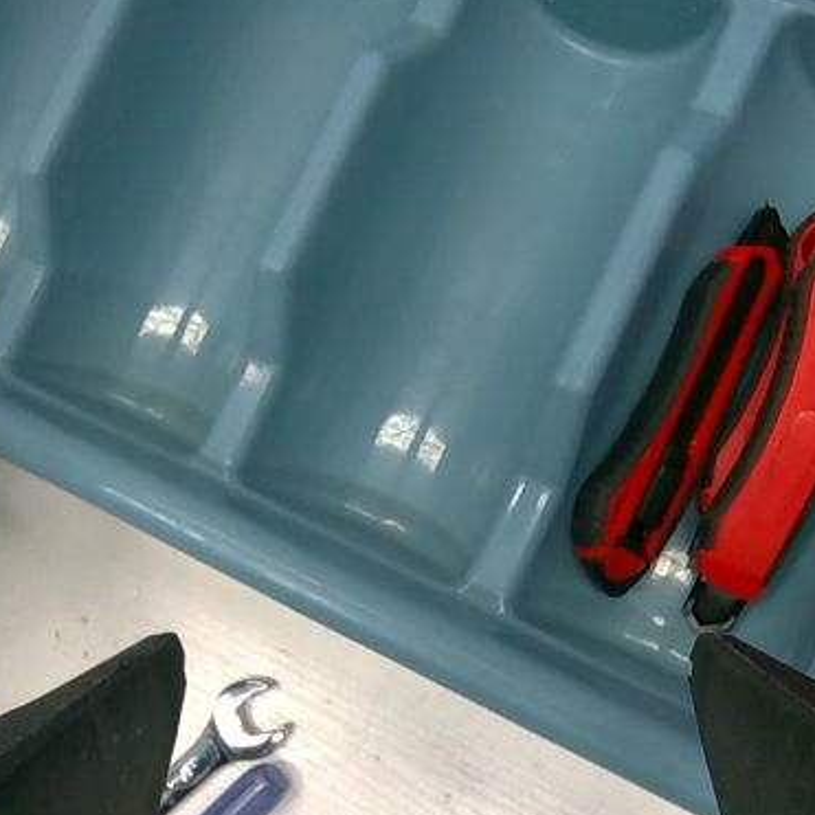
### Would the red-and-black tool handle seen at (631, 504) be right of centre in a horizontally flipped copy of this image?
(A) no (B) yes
(A) no

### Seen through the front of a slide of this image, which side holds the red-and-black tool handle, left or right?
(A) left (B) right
(B) right

